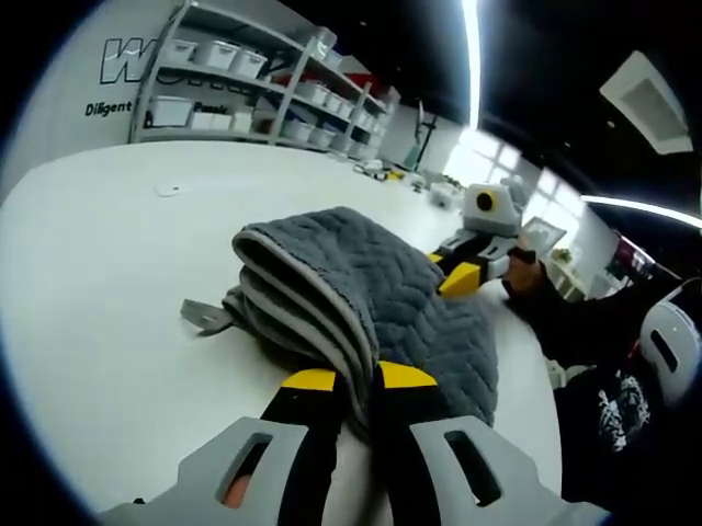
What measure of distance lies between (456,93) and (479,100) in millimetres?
751

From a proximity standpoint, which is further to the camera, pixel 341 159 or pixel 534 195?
pixel 534 195

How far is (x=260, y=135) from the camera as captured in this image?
6.846 feet

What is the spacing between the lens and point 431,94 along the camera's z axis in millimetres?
4001

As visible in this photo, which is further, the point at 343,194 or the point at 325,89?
the point at 325,89

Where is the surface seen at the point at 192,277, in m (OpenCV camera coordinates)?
(-0.133, 0.013, 0.157)

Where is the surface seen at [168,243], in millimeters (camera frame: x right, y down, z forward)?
(-184, -18, 175)

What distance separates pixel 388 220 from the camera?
504 mm

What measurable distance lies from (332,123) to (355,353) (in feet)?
14.485

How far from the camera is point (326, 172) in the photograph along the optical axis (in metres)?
0.786

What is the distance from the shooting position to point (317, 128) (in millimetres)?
2965

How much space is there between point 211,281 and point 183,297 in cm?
3.0

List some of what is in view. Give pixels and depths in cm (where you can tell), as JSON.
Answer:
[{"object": "white table", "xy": [100, 308]}, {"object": "grey quilted towel", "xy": [372, 296]}, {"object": "small grey tag", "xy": [205, 316], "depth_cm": 12.7}]

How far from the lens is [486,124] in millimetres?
4337

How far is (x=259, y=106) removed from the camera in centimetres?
230.1

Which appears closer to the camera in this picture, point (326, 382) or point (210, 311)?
point (326, 382)

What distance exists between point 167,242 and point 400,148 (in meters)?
5.996

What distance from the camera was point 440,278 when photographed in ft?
0.682
